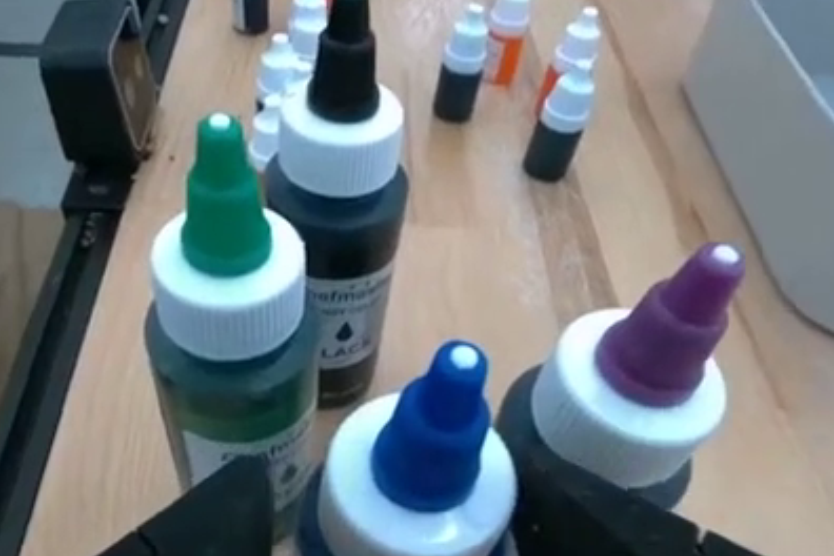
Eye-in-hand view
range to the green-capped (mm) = 111
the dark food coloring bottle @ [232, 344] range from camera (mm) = 120
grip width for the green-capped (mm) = 11
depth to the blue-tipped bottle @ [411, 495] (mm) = 90
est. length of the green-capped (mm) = 26
